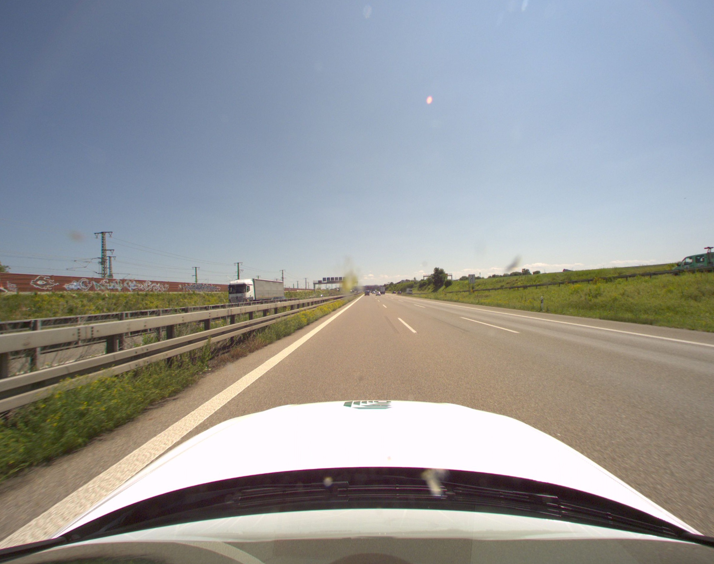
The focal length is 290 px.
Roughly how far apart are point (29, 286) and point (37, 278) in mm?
1239

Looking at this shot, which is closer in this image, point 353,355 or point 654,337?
point 353,355

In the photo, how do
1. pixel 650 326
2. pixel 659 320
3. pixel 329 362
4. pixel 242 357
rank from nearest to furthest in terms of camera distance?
pixel 329 362 < pixel 242 357 < pixel 650 326 < pixel 659 320

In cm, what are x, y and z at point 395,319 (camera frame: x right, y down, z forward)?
(212, 202, 1591)

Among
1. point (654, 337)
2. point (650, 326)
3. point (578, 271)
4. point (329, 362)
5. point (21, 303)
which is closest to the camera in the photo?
point (329, 362)

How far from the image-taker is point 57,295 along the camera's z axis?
34.9 metres

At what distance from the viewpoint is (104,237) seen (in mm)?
53334

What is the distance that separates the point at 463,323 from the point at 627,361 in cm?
770

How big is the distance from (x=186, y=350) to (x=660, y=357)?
9.99 metres

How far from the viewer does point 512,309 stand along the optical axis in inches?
886

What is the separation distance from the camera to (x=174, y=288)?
57.5 meters

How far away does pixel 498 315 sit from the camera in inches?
680

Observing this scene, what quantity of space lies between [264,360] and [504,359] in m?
5.27

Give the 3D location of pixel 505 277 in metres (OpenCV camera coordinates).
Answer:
(38.85, -1.07, 75.00)

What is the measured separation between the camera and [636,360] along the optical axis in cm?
596

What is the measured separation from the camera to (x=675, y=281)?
20.5 metres

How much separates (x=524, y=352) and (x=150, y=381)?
7.43 metres

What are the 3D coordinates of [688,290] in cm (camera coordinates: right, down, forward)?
(2063, 51, 1763)

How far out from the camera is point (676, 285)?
1982 centimetres

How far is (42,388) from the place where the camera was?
3183 mm

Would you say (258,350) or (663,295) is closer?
(258,350)

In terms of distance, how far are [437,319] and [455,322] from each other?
1347 mm
